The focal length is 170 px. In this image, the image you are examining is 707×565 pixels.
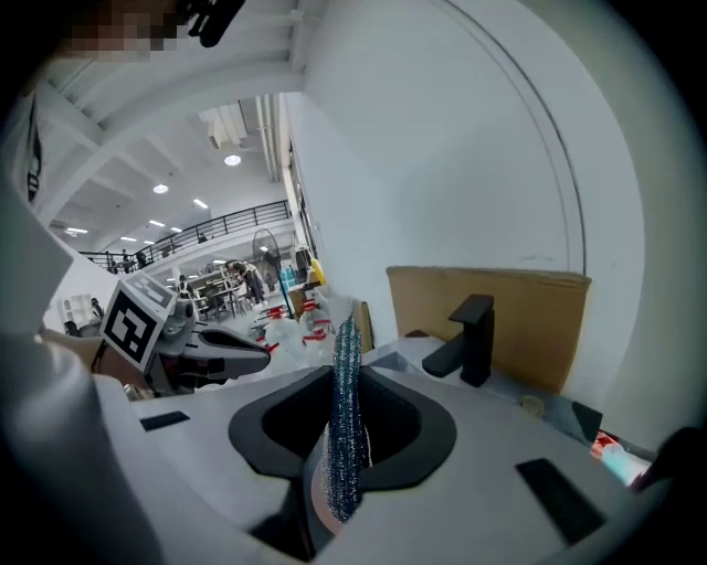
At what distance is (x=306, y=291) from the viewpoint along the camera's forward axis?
228.0 cm

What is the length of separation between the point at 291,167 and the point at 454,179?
18.415 feet

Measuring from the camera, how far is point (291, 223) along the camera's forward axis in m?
5.34

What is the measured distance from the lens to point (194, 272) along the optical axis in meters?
4.74

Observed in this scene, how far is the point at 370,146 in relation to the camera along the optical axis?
53.6 cm

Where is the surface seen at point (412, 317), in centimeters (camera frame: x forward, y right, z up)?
(55.4, 21.1, -12.9)

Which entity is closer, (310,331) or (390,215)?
(390,215)

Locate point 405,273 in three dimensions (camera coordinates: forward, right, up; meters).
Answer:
(0.530, 0.177, 0.023)

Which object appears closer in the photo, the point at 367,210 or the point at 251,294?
the point at 367,210

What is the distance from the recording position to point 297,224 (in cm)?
488.8

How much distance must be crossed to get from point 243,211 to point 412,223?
19.985 feet

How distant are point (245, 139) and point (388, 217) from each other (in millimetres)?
5256

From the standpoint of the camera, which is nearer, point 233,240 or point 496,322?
point 496,322

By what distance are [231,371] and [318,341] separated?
75.9cm

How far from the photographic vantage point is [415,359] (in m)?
0.37

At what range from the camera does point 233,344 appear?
19.1 centimetres

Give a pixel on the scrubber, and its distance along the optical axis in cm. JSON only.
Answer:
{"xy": [345, 420], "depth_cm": 8.3}

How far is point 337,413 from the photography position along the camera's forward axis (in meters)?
0.09
